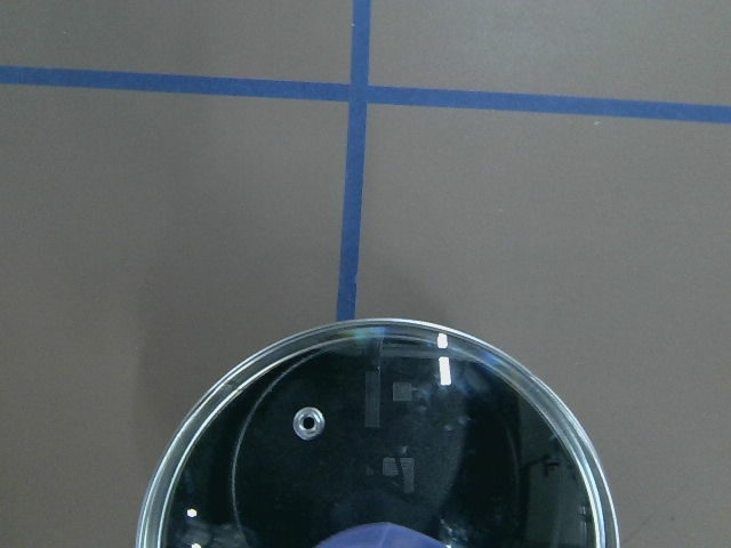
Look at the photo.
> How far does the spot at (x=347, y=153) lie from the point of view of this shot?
Approximately 29.2 centimeters.
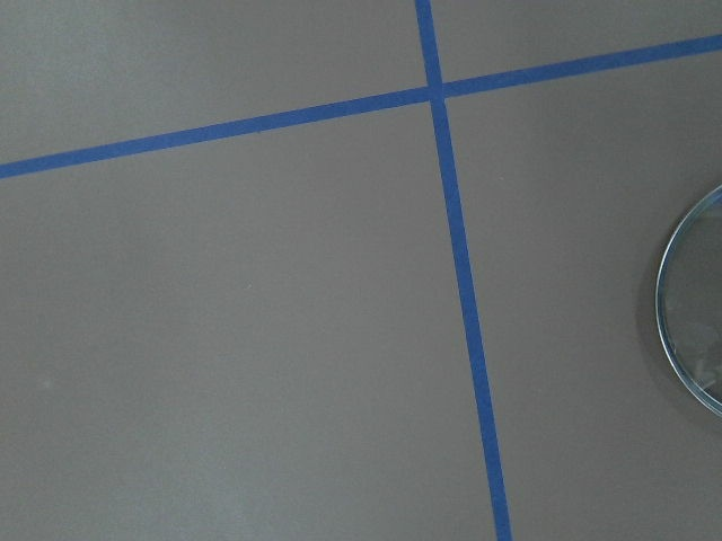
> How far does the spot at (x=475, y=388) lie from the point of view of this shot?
Approximately 35.3 centimeters.
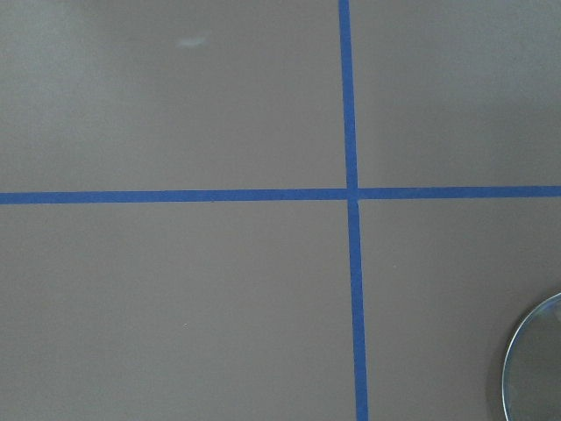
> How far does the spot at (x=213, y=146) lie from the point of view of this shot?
Approximately 36.1 centimeters.
